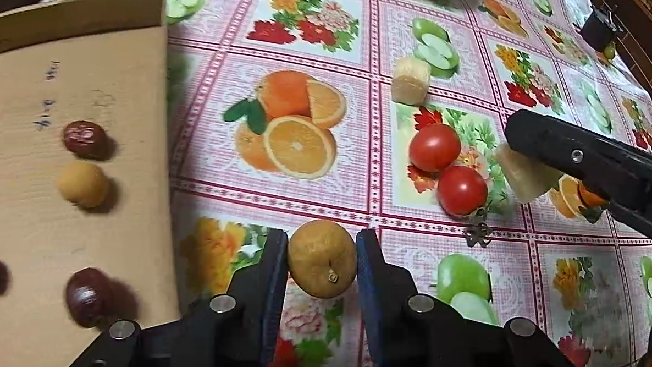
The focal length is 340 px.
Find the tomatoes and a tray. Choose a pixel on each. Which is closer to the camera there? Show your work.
Tomatoes: pixel (449, 161), depth ≈ 20.8 cm
Tray: pixel (162, 77), depth ≈ 17.8 cm
Depths: 17.8 < 20.8
Answer: tray
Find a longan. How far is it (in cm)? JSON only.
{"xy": [321, 257], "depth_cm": 10.8}
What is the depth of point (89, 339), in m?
0.12
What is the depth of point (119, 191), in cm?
16.8
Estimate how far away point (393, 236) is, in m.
0.19
